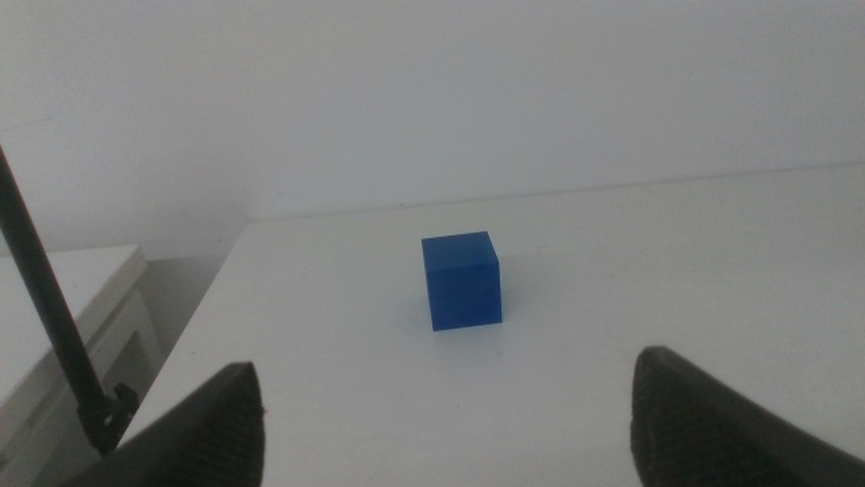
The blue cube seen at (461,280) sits 42 cm from the camera.
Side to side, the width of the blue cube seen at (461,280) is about 5 cm.
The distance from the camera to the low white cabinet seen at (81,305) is 52 cm.
